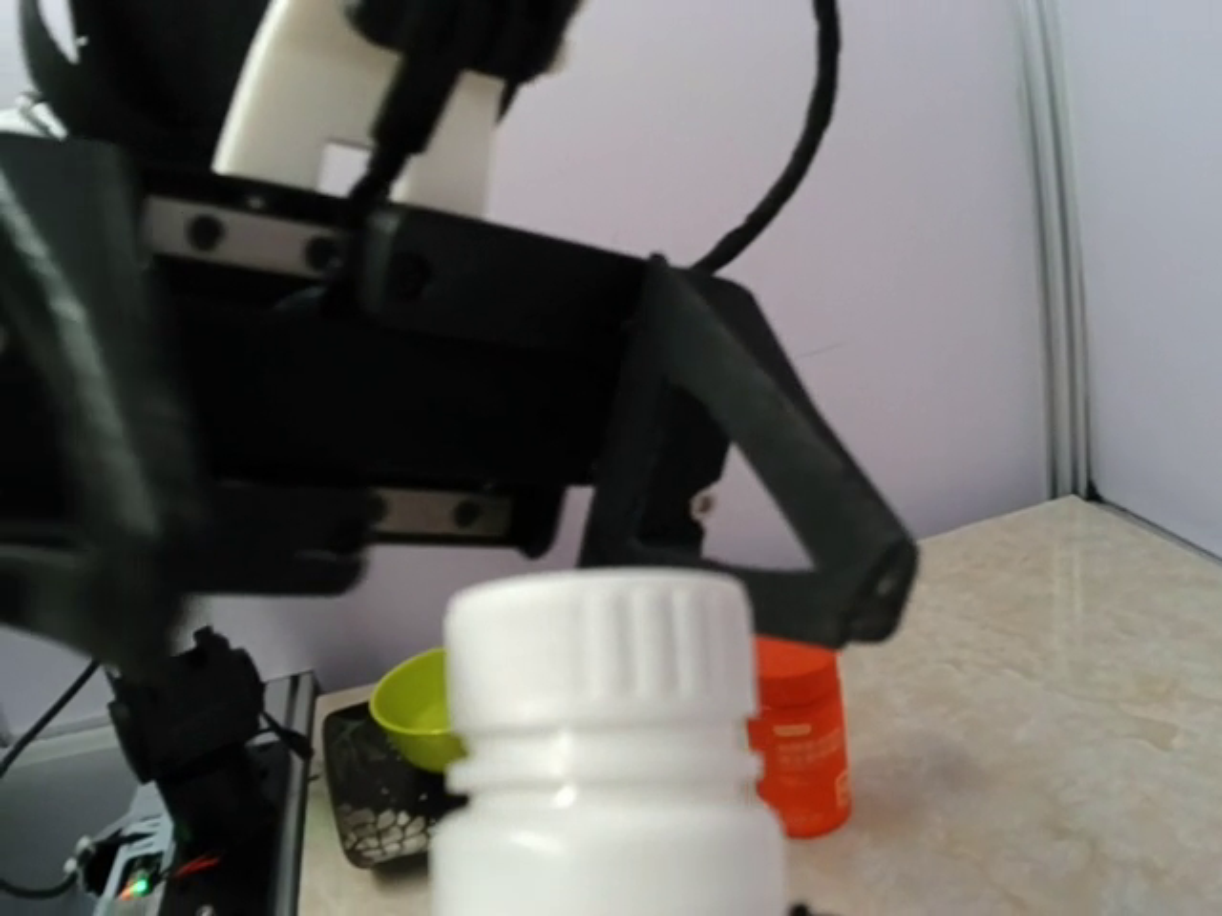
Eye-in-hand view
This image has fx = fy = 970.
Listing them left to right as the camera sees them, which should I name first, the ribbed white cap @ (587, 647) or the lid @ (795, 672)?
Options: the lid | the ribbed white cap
the ribbed white cap
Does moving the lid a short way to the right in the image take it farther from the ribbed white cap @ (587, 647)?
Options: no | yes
yes
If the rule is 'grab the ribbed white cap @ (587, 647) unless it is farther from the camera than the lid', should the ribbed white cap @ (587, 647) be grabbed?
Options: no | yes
yes
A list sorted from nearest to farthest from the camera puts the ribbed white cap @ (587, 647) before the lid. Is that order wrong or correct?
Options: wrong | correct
correct
